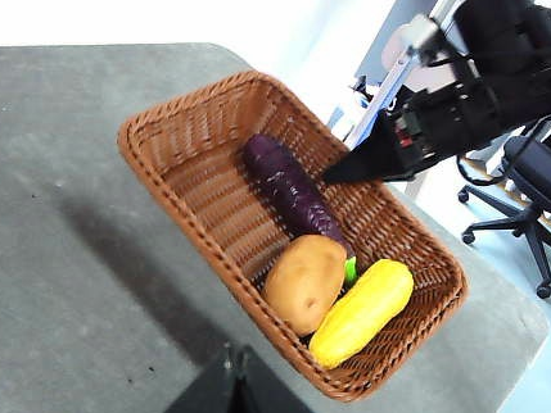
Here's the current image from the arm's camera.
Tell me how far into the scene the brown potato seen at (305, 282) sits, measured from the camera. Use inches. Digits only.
19.7
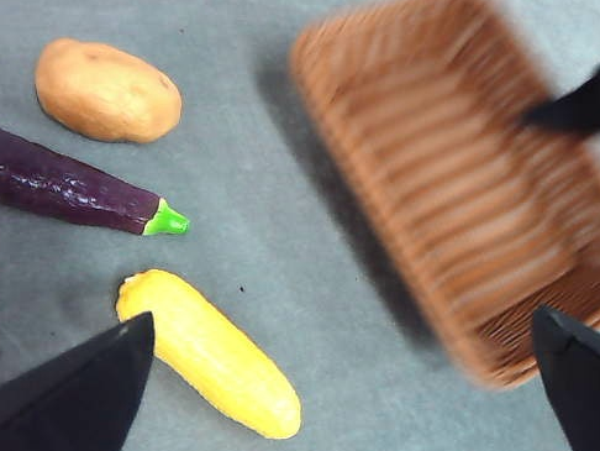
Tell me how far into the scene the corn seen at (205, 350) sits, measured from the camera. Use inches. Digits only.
12.9
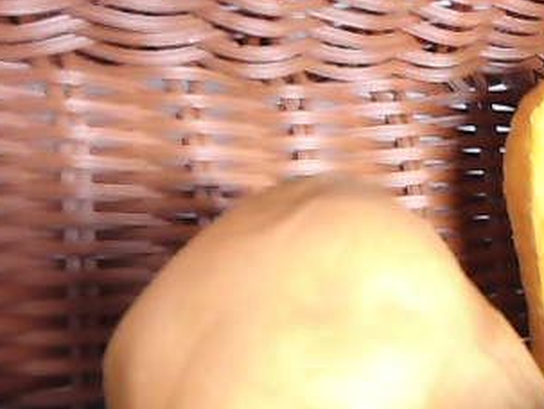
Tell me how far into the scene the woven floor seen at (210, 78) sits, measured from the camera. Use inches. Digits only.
7.1
